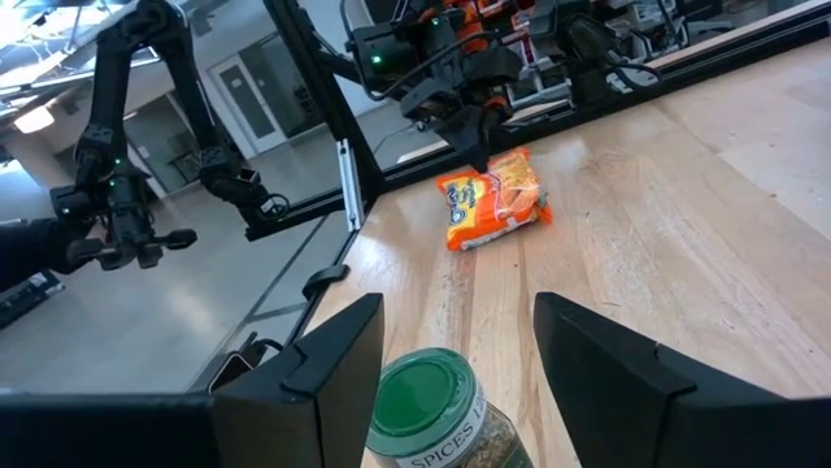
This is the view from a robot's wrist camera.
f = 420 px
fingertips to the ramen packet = 13.0 inches.
